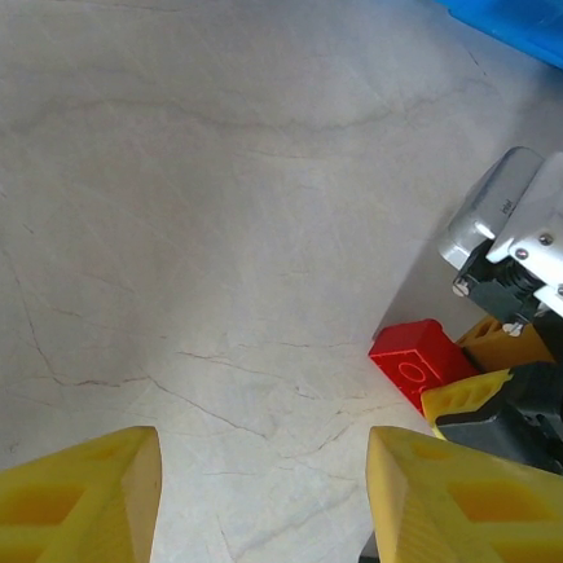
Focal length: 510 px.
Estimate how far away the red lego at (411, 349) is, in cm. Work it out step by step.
Real size ~ 3.5 cm
Edges: (392, 326), (442, 385)
Size in pixels = sqrt((442 - 392)**2 + (385 - 326)**2) = 77 px
Depth = focal length * real size / size in pixels = 510 * 3.5 / 77 = 23.2 cm
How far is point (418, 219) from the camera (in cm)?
27.1
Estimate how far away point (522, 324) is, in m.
0.151
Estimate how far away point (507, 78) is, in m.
0.309
